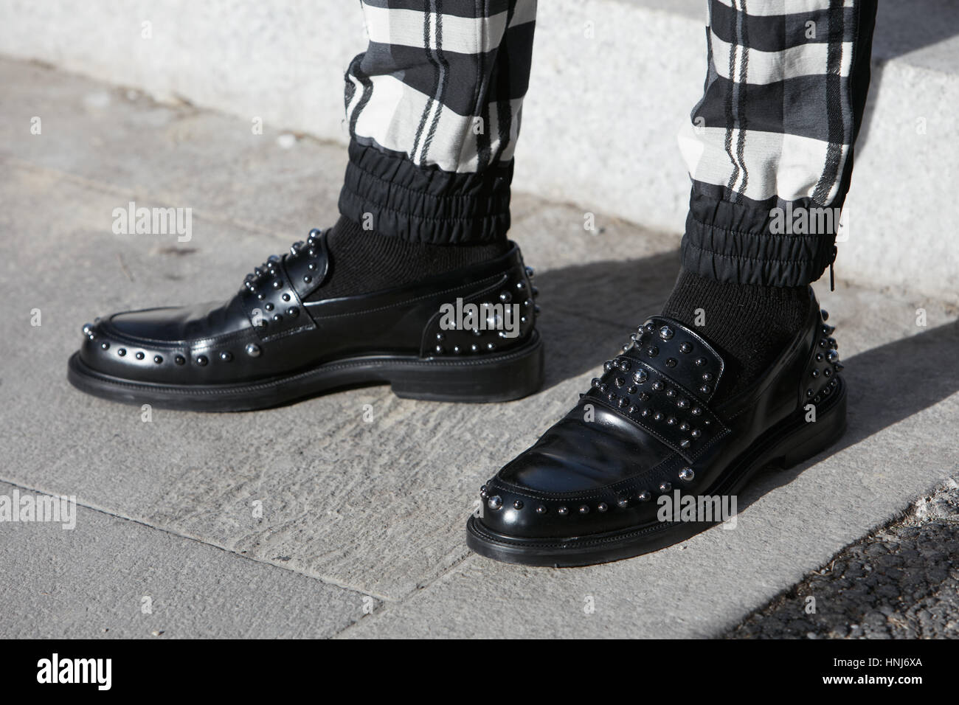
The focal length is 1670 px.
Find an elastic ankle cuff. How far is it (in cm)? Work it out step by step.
Position in the image: (426, 198)
Edge pixels: (344, 183), (508, 214)
Size in pixels = sqrt((508 - 344)^2 + (214 - 183)^2) = 167 px
Physical size ≈ 10.1 cm
Depth = focal length * physical size / size in pixels = 1670 * 10.1 / 167 = 101.0 cm
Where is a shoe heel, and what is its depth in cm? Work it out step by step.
Position in the image: (473, 377)
Edge pixels: (392, 386), (541, 369)
Size in pixels = sqrt((541 - 392)^2 + (386 - 369)^2) = 150 px
Physical size ≈ 9.4 cm
Depth = focal length * physical size / size in pixels = 1670 * 9.4 / 150 = 104.7 cm
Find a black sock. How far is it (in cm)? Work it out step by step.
Position in the image: (392, 260)
Edge pixels: (330, 264), (508, 246)
Size in pixels = sqrt((508 - 330)^2 + (264 - 246)^2) = 179 px
Physical size ≈ 10.9 cm
Depth = focal length * physical size / size in pixels = 1670 * 10.9 / 179 = 101.7 cm
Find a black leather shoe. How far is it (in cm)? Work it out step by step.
Position in the image: (322, 341)
Edge pixels: (72, 357), (532, 326)
Size in pixels = sqrt((532 - 72)^2 + (357 - 326)^2) = 461 px
Physical size ≈ 28.5 cm
Depth = focal length * physical size / size in pixels = 1670 * 28.5 / 461 = 103.2 cm
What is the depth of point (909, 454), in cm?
98.1
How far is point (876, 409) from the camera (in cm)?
103.1
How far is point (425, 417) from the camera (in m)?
1.038
